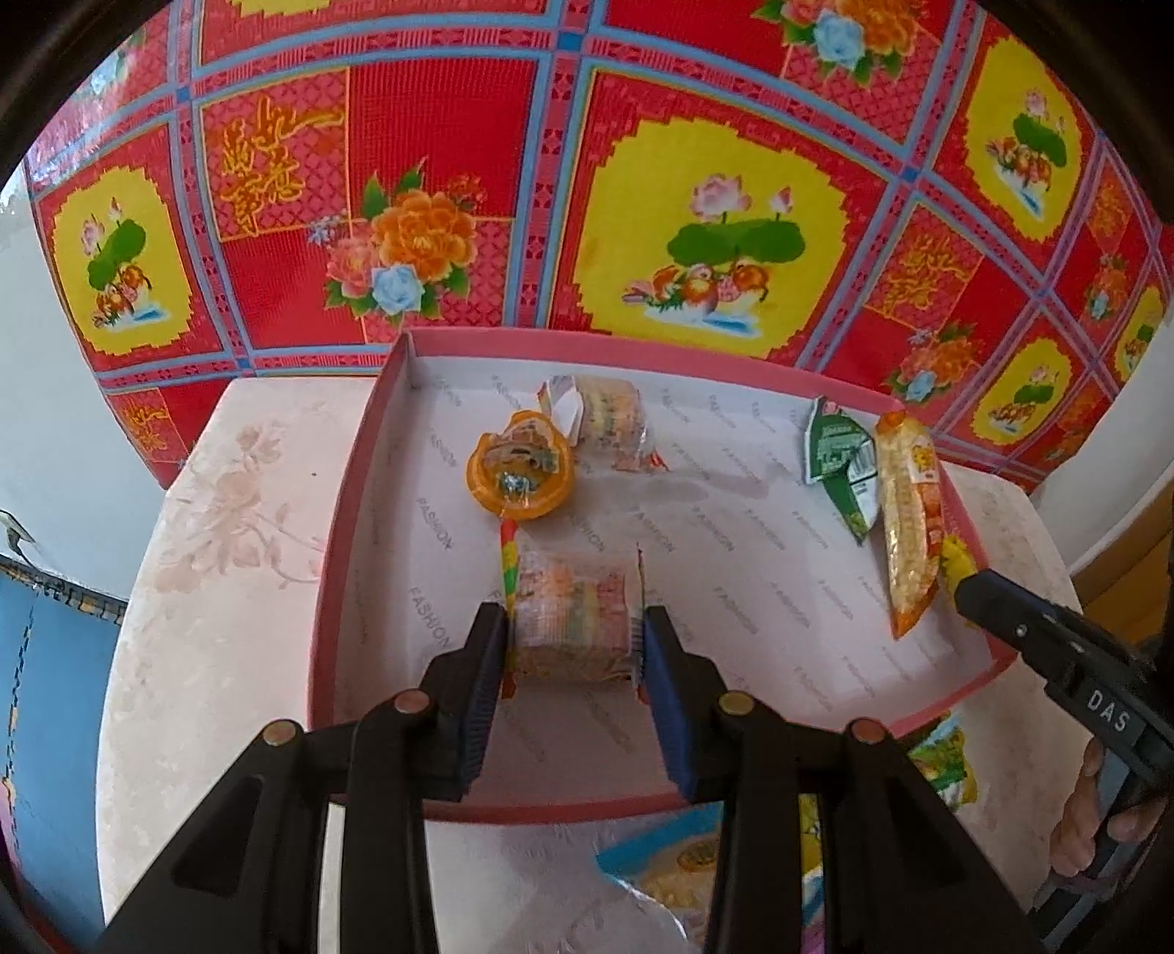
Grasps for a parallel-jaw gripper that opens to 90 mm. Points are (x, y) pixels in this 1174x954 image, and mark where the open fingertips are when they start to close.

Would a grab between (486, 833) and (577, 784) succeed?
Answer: No

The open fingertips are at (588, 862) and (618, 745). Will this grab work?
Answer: Yes

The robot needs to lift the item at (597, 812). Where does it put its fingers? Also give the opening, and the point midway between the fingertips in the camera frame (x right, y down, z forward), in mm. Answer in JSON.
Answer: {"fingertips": [[548, 762], [552, 853]], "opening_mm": 27, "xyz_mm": [-5, 83, 100]}

